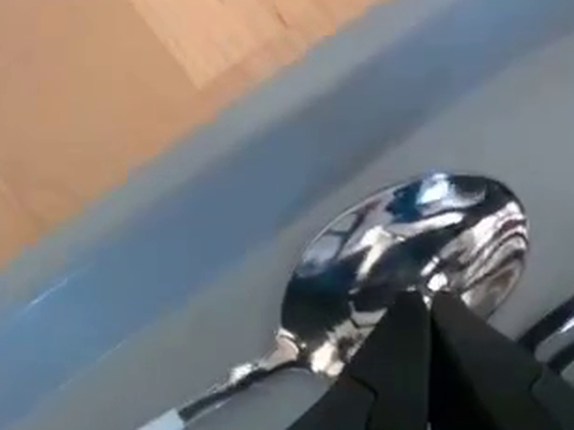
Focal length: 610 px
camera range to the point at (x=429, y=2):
12.5 centimetres
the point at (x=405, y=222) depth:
12.0 centimetres
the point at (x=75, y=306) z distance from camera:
12.5 centimetres
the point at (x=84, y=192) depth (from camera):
14.2 centimetres
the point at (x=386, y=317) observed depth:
9.2 centimetres
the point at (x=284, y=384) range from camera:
12.1 centimetres
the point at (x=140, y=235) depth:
12.4 centimetres
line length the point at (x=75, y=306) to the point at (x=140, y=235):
1.9 centimetres
